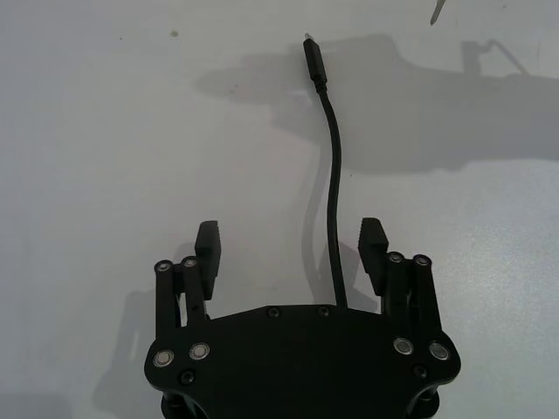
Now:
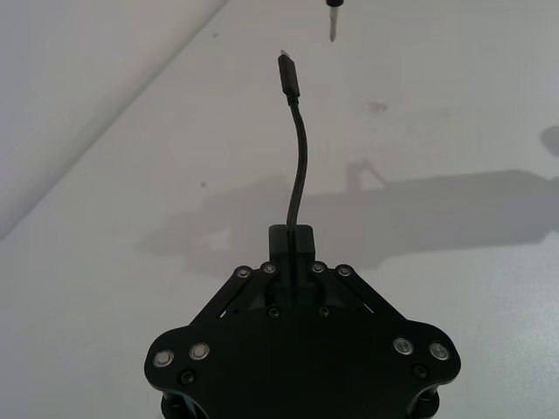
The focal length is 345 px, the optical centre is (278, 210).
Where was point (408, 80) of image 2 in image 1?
out of view
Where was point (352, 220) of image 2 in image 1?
[378, 116]
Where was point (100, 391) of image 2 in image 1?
[15, 271]
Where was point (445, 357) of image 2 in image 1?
on the gripper
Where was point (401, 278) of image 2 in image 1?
[428, 196]
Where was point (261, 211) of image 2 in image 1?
[262, 83]
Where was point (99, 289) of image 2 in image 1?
[25, 142]
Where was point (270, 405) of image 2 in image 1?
on the gripper
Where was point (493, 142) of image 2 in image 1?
out of view
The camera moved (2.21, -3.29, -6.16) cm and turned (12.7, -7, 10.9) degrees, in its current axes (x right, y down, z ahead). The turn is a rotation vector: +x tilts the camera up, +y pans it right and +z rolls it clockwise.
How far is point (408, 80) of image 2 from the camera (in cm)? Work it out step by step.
Match in image 1: out of view, so can't triangulate
Estimated depth ≈ 37.3 cm
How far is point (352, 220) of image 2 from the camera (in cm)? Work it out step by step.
Match in image 1: (378, 116)
Lens distortion: small
Corrected for the turn = (378, 116) rotated by (-12.7, 7, -10.9) degrees = (408, 171)
Parallax in x = 408 - 352 = 56 px
Pixels from centre = 408 - 278 = 130 px
Depth = (focal length × move right - pixels from centre × move ahead) / parallax = (345 × 2.21 - 130 × (-6.16)) / 56 = (762.45 - (-800.8)) / 56 = 1563.25 / 56 = 27.9 cm
